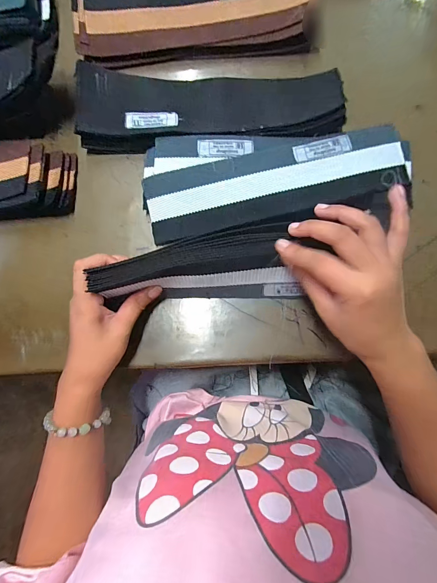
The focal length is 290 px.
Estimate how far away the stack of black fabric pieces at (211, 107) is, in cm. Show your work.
Opposite edges: (74, 107), (345, 115)
Physical size ~ 31.5 cm
Apparent size = sqrt((345 - 74)**2 + (115 - 107)**2) = 271 px
Depth = focal length * physical size / apparent size = 290 * 31.5 / 271 = 33.7 cm
